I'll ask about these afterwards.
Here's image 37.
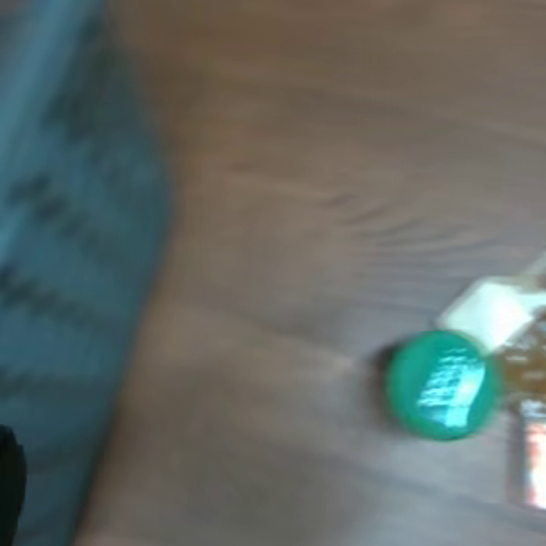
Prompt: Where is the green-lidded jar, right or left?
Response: right

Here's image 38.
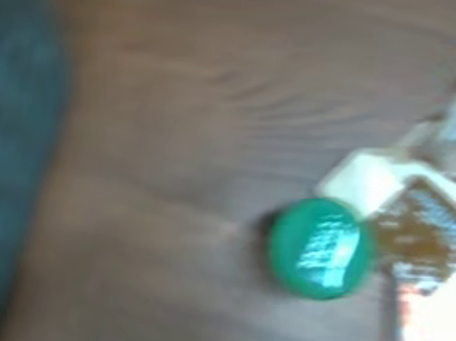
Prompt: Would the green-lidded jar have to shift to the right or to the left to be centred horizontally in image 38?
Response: left

